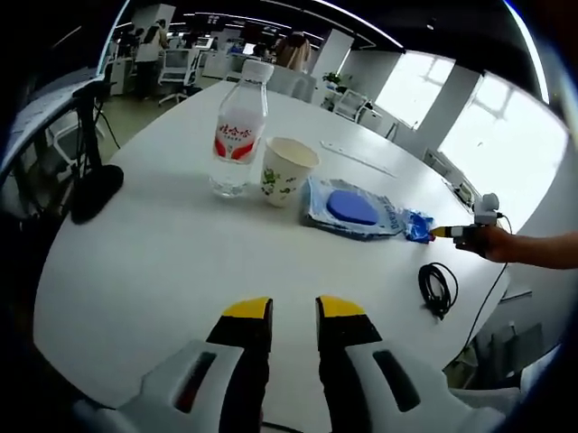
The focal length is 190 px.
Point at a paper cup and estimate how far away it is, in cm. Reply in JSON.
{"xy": [290, 161], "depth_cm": 21.1}
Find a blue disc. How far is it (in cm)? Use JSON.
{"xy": [348, 207], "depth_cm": 31.2}
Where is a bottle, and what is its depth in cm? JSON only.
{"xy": [244, 107], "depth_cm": 16.5}
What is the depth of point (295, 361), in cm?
13.8
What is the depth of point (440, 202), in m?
0.68
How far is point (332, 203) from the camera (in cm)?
30.2
